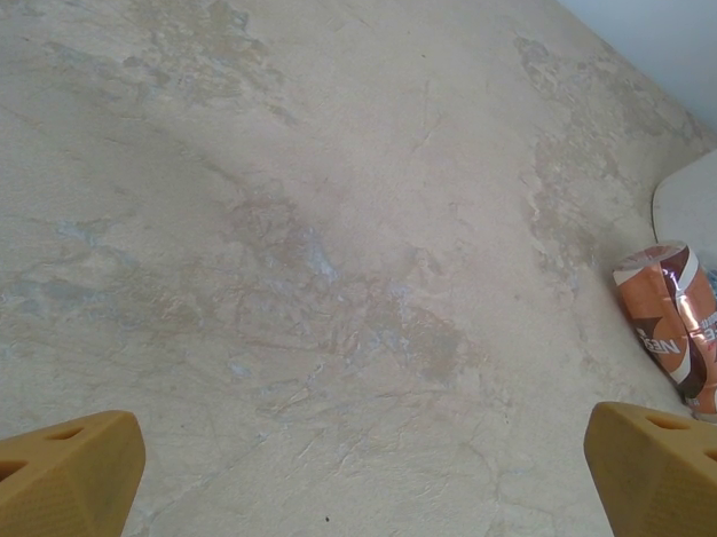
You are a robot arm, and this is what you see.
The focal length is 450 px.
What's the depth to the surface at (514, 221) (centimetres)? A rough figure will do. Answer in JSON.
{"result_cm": 36}

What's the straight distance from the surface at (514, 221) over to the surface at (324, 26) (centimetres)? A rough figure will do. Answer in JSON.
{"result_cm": 21}

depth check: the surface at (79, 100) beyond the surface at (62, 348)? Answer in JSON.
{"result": true}

